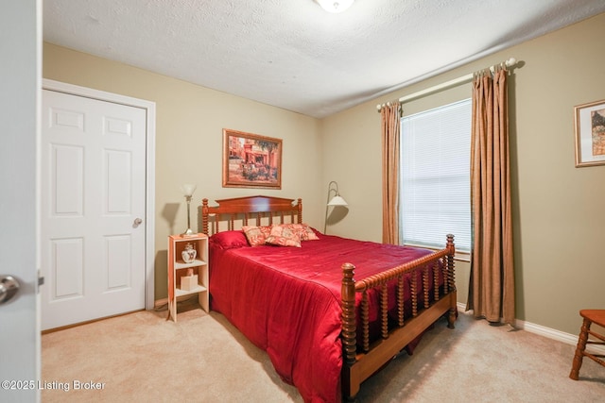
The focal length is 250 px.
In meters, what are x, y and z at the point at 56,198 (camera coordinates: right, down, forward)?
(-2.31, -0.03, 2.34)

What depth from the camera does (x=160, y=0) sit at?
6.07 feet

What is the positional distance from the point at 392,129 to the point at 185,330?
3.27 metres

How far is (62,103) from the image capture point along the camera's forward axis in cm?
236

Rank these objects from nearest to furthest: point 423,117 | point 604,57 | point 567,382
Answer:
1. point 567,382
2. point 604,57
3. point 423,117

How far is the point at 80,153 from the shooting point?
2.44 m

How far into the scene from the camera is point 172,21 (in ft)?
6.75

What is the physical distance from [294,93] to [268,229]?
1.90 metres

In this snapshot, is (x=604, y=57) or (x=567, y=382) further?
(x=604, y=57)

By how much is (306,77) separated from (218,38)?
1101 millimetres

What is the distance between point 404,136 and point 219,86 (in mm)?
2487

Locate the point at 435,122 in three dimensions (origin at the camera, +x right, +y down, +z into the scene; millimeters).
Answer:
(1602, -958, 3010)

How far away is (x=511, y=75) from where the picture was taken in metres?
2.41

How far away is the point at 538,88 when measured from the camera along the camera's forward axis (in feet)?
7.43

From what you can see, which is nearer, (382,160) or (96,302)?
(96,302)

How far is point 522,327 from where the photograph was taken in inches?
91.7

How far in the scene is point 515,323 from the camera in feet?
7.78

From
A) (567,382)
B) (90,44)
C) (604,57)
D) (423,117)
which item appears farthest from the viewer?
(423,117)

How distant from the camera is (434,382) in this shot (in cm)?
166

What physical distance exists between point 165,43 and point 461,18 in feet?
8.53

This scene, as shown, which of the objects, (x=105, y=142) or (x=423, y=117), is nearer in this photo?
(x=105, y=142)

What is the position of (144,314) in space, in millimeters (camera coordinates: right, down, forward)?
(-1697, 1216, 2674)

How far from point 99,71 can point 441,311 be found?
4.04m
